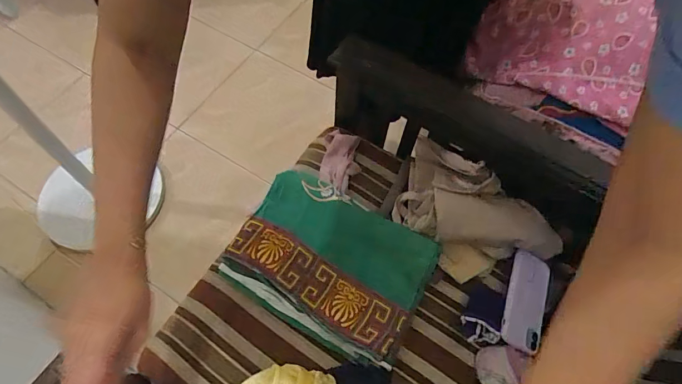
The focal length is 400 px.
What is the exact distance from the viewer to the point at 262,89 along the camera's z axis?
135.8 centimetres

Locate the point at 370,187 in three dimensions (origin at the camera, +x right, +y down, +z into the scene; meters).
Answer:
(0.052, -0.007, 0.705)

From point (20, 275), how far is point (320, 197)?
98.5 centimetres

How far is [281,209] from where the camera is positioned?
26.01 inches

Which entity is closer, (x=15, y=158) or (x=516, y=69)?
(x=516, y=69)

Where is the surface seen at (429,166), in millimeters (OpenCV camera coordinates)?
(144, -42, 645)

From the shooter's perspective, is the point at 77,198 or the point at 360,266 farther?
the point at 77,198

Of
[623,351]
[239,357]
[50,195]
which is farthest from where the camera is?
[50,195]

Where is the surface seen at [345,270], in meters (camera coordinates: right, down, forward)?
(0.008, 0.125, 0.635)

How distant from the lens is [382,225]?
26.11 inches

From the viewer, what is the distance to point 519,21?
0.69m

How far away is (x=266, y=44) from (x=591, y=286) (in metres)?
1.32

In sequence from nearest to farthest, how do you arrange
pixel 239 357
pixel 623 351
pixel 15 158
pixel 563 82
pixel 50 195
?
pixel 623 351 < pixel 239 357 < pixel 563 82 < pixel 50 195 < pixel 15 158

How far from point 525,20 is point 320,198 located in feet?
1.53

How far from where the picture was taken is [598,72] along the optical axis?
0.65 meters

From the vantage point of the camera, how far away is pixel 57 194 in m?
1.09

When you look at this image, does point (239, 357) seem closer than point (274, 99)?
Yes

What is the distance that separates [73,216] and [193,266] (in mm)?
365

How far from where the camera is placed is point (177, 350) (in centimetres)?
56.8

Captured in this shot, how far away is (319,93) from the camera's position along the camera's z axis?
56.96 inches

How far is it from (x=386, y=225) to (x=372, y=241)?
0.119 feet

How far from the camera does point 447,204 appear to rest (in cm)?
61.6

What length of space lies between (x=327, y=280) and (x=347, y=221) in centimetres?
10.5
